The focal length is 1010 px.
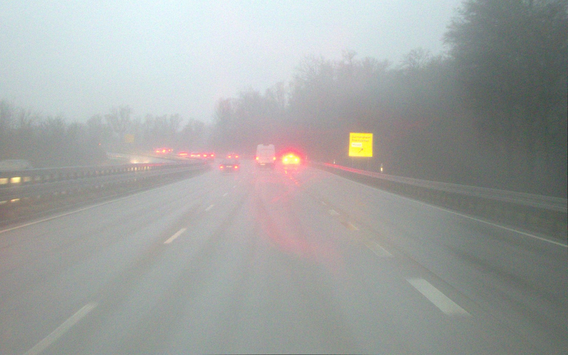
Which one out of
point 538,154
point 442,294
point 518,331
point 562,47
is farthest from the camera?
point 538,154

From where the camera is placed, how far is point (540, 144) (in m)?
41.8

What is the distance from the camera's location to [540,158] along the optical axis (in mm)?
41872

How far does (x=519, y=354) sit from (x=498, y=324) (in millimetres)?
1385

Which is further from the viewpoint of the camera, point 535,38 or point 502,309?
point 535,38

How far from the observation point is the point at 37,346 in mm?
8249

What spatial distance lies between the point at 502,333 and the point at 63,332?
12.9ft

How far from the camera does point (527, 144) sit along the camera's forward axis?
41492 mm

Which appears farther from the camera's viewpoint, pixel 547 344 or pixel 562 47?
pixel 562 47

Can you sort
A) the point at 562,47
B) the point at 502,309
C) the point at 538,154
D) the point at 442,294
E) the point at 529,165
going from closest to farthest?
the point at 502,309 → the point at 442,294 → the point at 562,47 → the point at 538,154 → the point at 529,165

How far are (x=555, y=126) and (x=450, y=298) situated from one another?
27465mm

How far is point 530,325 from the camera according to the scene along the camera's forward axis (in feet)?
31.6

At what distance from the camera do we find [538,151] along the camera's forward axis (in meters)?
41.8

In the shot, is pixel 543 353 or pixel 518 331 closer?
pixel 543 353

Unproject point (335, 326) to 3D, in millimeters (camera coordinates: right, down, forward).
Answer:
(506, 1433, 9562)

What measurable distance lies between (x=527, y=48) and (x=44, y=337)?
31453 mm

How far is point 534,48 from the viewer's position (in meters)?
37.3

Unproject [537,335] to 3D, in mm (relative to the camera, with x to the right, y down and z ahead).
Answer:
(2189, 1374, 8669)

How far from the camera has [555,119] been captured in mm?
37374

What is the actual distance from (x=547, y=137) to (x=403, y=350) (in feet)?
100

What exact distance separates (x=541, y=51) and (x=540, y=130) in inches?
113

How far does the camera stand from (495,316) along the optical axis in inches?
402

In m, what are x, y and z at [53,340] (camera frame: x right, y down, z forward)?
(-1.91, 1.38, 8.47)
